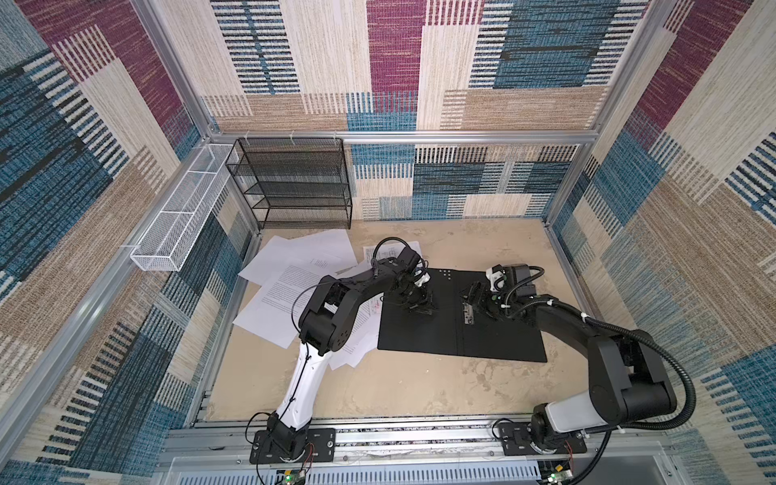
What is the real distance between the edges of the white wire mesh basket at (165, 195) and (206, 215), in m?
0.120
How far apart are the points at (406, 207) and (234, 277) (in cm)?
69.6
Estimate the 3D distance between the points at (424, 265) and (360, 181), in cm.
43.8
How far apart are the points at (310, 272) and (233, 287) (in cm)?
29.4
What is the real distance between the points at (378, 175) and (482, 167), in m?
0.373
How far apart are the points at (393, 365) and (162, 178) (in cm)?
78.3
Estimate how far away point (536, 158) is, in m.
1.068
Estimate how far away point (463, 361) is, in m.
0.883
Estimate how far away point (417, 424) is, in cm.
81.0
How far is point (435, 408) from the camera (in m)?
0.805
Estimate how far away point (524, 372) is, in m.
0.861
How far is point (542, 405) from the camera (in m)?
0.675
